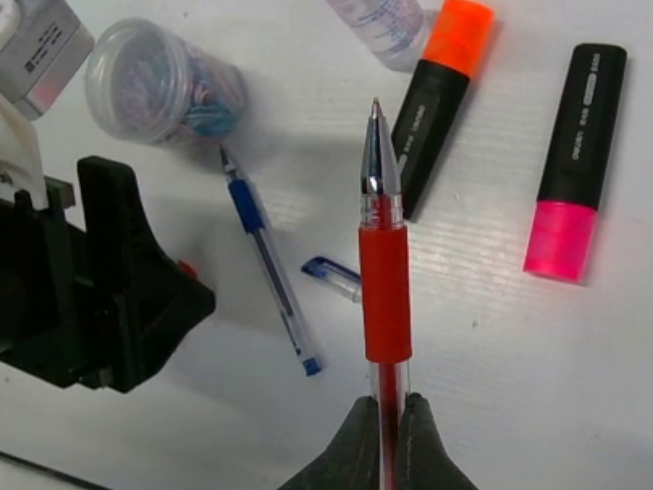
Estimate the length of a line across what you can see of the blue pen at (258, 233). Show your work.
Real size ~ 13.5 cm
Opposite edges: (222, 145), (315, 373)
Size in pixels = sqrt((315 - 222)**2 + (373 - 145)**2) = 246 px
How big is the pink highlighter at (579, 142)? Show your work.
Real size ~ 10.5 cm
Opposite edges: (552, 279), (599, 44)
Size in pixels = sqrt((599 - 552)**2 + (279 - 44)**2) = 240 px
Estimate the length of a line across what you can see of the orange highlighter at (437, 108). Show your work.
Real size ~ 2.5 cm
Opposite edges: (406, 95), (455, 116)
Size in pixels = sqrt((455 - 406)**2 + (116 - 95)**2) = 53 px
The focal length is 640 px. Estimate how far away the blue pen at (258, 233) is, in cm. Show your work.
Depth = focal length * real size / size in pixels = 640 * 13.5 / 246 = 35.1 cm
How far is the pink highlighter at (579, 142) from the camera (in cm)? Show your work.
Depth = focal length * real size / size in pixels = 640 * 10.5 / 240 = 28.0 cm
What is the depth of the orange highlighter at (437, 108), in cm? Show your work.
Depth = focal length * real size / size in pixels = 640 * 2.5 / 53 = 30.2 cm
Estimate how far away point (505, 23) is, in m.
0.301
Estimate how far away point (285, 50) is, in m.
0.338
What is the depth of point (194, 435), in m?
0.353
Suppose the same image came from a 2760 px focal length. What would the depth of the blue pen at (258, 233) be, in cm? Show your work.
Depth = focal length * real size / size in pixels = 2760 * 13.5 / 246 = 151.5 cm
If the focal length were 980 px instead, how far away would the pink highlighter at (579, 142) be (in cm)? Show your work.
Depth = focal length * real size / size in pixels = 980 * 10.5 / 240 = 42.9 cm
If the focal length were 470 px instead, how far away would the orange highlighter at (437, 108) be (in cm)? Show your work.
Depth = focal length * real size / size in pixels = 470 * 2.5 / 53 = 22.2 cm
